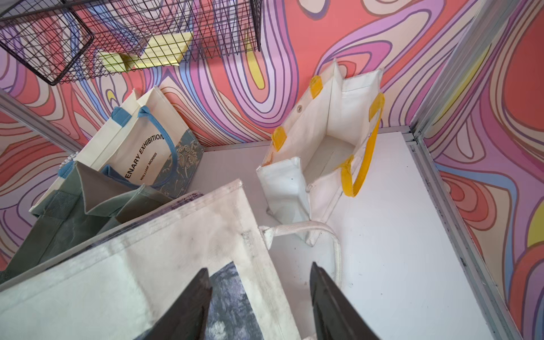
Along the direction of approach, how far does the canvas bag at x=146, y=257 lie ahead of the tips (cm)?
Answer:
Still 6.1 centimetres.
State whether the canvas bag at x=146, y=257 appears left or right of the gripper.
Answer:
It's left for the canvas bag at x=146, y=257.
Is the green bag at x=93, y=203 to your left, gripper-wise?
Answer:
Yes.
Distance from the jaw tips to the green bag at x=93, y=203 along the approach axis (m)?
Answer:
0.182 metres more.
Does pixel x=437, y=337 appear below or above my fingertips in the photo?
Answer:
Pixel x=437, y=337 appears below the fingertips in the photo.
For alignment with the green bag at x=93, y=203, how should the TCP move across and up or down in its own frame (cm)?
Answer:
The in-plane displacement from the gripper axis to the green bag at x=93, y=203 amounts to 27.0 centimetres left and 9.1 centimetres down.
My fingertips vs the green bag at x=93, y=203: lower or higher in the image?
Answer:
The fingertips are lower in the image.
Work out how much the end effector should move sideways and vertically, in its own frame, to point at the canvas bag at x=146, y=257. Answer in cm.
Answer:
The gripper should go 11.0 centimetres left and 6.0 centimetres down.
